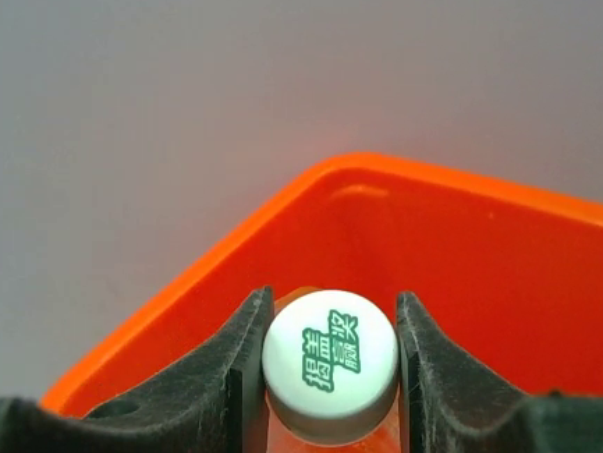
How far away does the spot at pixel <176, 305> sit from the point where this was shot?
A) 362 millimetres B) 1024 millimetres C) 1722 millimetres D) 608 millimetres
A
What's the depth of the spot at pixel <383, 332> in this frame?
A) 60 millimetres B) 117 millimetres
B
Find the depth of the spot at pixel <78, 46>.
A) 132 millimetres B) 222 millimetres C) 373 millimetres D) 627 millimetres
C
For this image, determine the depth of the spot at pixel <52, 378>.
A) 915 millimetres B) 517 millimetres
B
Work out how far the spot at pixel <522, 356> is from the camera's viewpoint.
A) 184 millimetres B) 404 millimetres
B
Assess if the spot at pixel <126, 271> is at a larger distance from the camera than the spot at pixel <447, 420>.
A) No B) Yes
B
Estimate the real-world distance between the spot at pixel <383, 332> and the spot at pixel <78, 46>.
A) 333 millimetres B) 507 millimetres C) 773 millimetres D) 1178 millimetres
A
